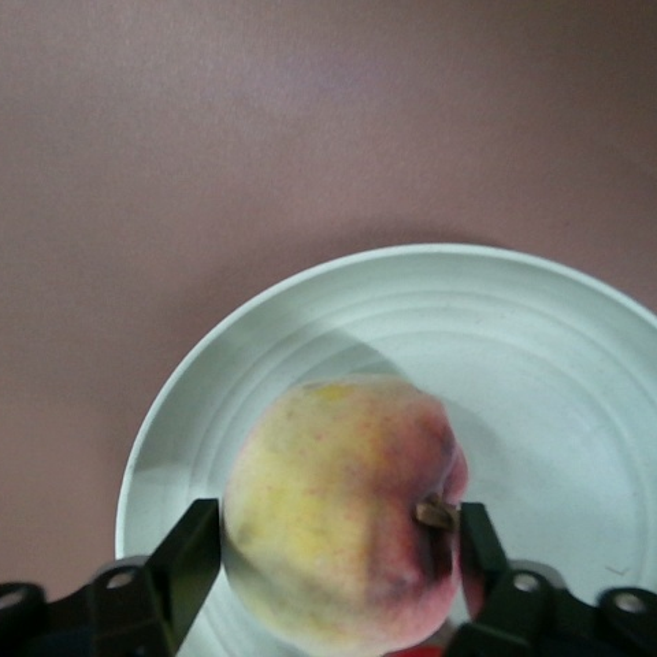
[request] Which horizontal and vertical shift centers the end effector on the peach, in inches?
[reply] 0.1 right, then 1.0 up
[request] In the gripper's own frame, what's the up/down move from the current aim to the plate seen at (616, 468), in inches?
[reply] 0.2 up
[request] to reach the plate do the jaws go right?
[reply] Yep
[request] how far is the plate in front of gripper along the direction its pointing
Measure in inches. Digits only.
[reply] 1.3
